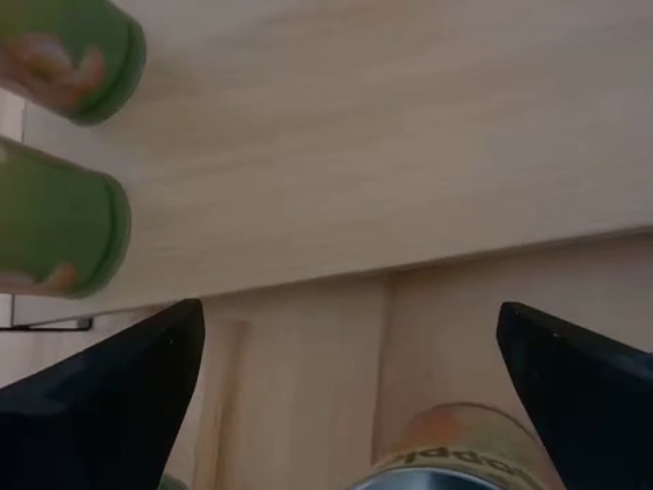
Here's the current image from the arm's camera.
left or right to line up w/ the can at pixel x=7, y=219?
left
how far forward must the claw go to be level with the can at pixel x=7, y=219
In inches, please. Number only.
2.4
